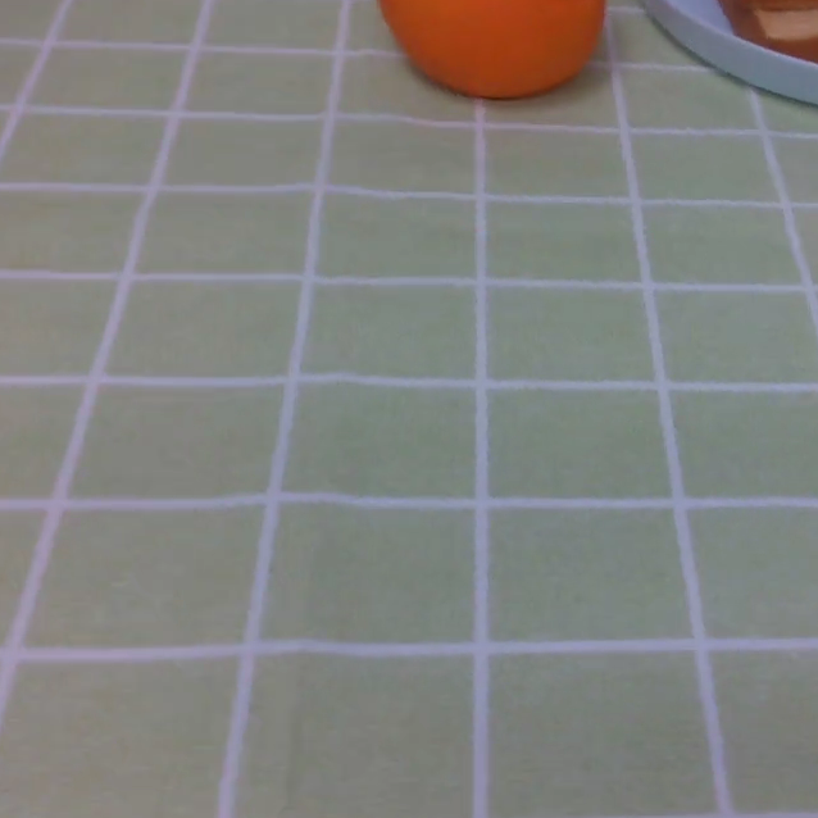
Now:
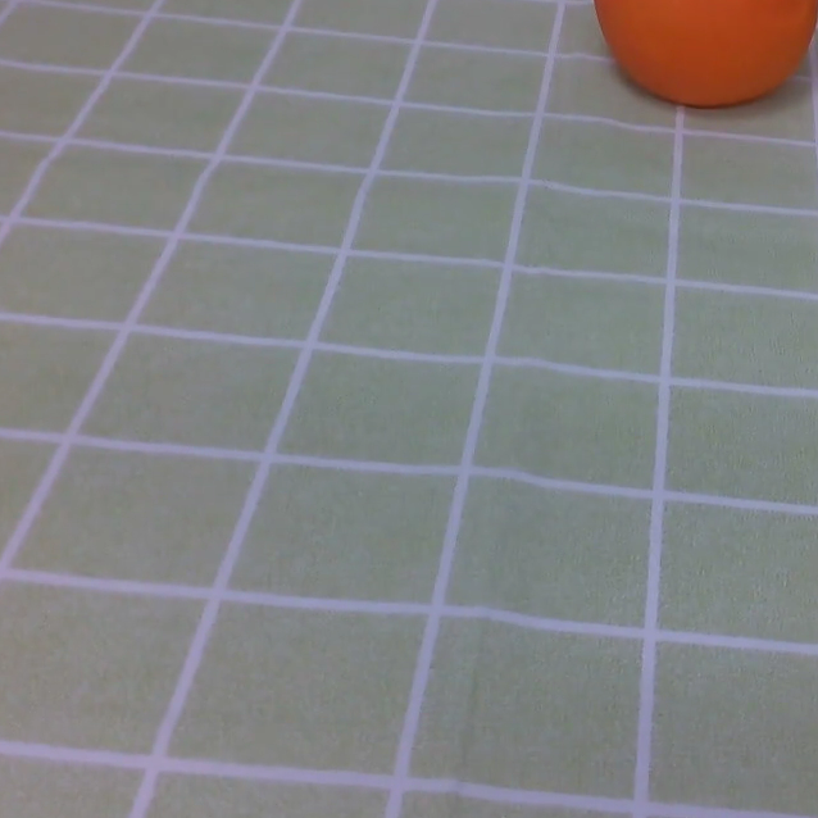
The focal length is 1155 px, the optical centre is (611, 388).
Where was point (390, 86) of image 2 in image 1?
[167, 96]
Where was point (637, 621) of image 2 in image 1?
[467, 635]
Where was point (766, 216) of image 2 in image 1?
[574, 206]
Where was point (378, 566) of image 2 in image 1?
[185, 610]
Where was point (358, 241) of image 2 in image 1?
[141, 264]
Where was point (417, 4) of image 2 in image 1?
[195, 8]
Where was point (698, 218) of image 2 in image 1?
[504, 214]
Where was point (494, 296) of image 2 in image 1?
[296, 311]
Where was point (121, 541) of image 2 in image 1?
out of view
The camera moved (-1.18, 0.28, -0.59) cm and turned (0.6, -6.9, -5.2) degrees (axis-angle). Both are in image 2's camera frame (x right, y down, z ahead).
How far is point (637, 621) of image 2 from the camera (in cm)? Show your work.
Match in image 1: (467, 635)
Lens distortion: small
Without the rotation = (467, 635) rotated by (-0.6, 6.9, 5.2) degrees = (584, 638)
Disparity in x = 584 − 637 = -53 px
Pixels from centre = 584 − 611 = -27 px
Depth = (focal length × move right − pixels from centre × move ahead) / disparity = (1155 × (-1.18) − (-27) × (-0.59)) / (-53) = (-1362.9 − 15.93) / (-53) = -1378.83 / (-53) = 26.0 cm
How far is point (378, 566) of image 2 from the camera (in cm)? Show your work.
Match in image 1: (185, 610)
Lens distortion: small
Without the rotation = (185, 610) rotated by (-0.6, 6.9, 5.2) degrees = (318, 582)
Disparity in x = 318 − 378 = -60 px
Pixels from centre = 318 − 611 = -293 px
Depth = (focal length × move right − pixels from centre × move ahead) / disparity = (1155 × (-1.18) − (-293) × (-0.59)) / (-60) = (-1362.9 − 172.87) / (-60) = -1535.77 / (-60) = 25.6 cm
